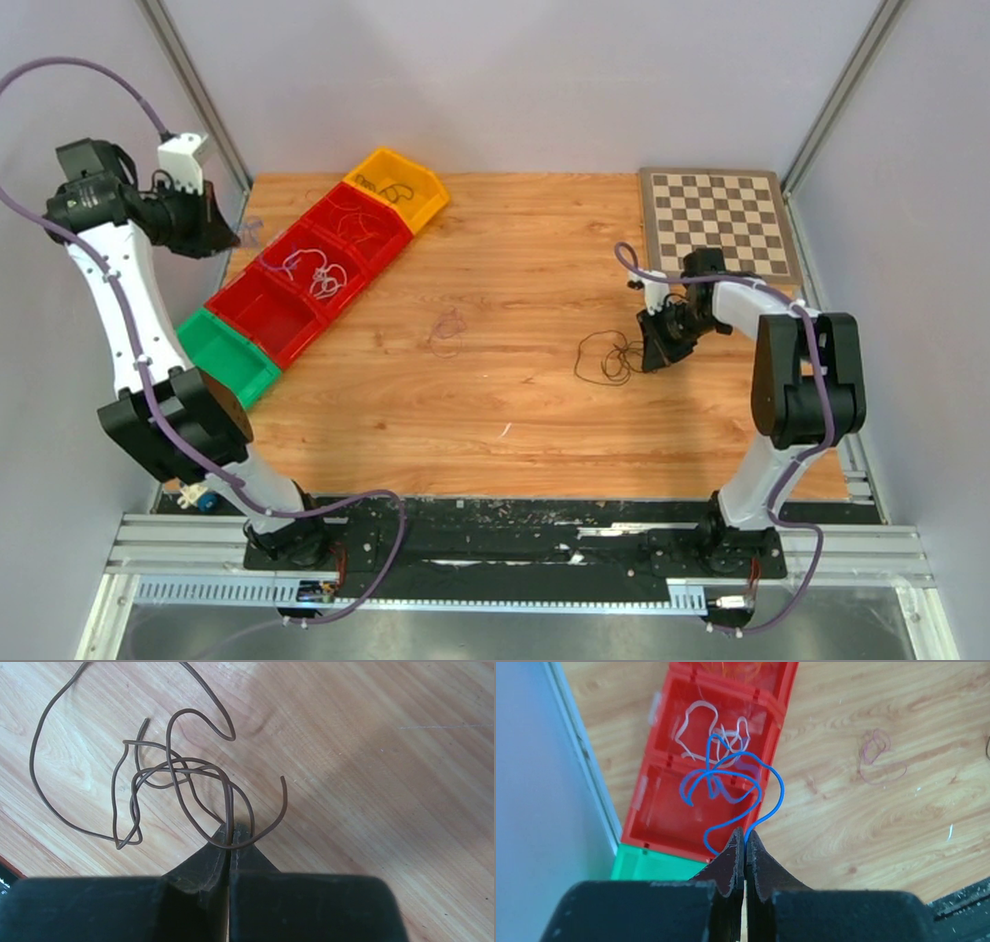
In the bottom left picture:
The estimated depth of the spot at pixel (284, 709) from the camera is 12 cm.
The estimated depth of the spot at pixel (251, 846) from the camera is 11 cm.
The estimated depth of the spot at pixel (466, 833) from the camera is 12 cm.
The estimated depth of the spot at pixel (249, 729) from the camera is 12 cm.
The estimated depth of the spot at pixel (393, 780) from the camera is 12 cm.
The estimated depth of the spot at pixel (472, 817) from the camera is 11 cm.
